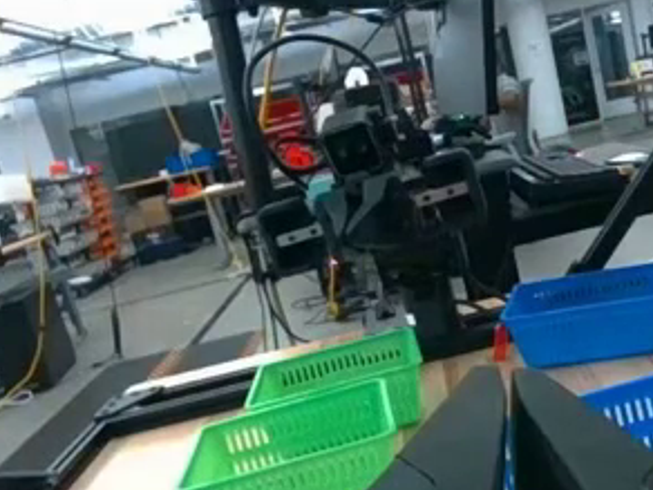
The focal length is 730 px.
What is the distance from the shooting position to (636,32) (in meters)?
3.973

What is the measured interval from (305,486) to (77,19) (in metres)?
4.598

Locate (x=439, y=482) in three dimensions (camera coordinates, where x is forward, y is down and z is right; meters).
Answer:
(0.068, 0.023, 0.011)

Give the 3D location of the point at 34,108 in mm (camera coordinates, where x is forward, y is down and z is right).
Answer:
(4926, -856, -1811)

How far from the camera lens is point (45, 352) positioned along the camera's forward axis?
379.0 centimetres

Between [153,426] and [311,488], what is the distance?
346 mm

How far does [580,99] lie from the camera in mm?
3993

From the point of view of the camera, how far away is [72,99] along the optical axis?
4884mm

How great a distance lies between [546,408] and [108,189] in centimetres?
497.1

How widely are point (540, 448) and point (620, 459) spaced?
11mm

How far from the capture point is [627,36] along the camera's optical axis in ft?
13.051

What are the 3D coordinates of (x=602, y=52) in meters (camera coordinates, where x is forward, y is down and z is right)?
(3.985, -1.104, 1.576)

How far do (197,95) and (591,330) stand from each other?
14.890 ft

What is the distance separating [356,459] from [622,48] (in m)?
4.050

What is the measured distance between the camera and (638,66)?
3995 millimetres

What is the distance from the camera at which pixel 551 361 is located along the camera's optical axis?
0.697m

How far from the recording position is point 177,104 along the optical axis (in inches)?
194.88

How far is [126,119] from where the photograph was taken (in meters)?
4.930
